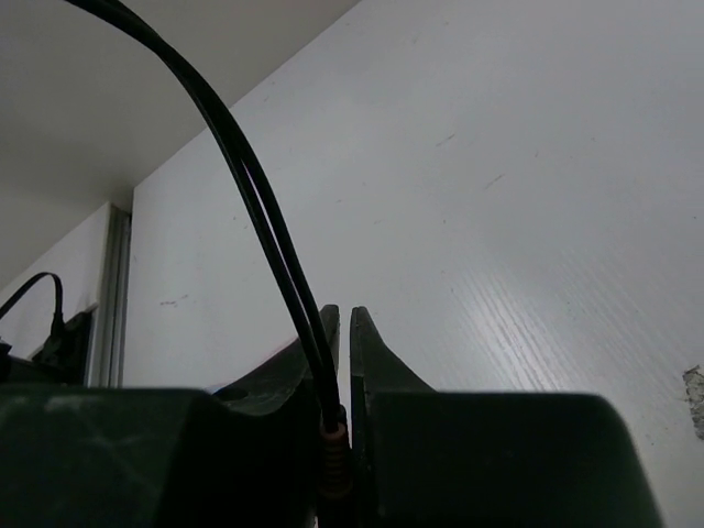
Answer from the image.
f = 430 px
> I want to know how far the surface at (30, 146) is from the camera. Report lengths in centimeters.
54.2 centimeters, roughly.
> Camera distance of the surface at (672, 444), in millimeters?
That's 186 millimeters.
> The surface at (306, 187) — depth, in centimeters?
Its depth is about 40.9 centimeters.
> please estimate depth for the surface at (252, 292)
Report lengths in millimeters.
That's 377 millimeters.
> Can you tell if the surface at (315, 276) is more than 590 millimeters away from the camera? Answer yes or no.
No
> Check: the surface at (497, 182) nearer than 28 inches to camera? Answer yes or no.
Yes
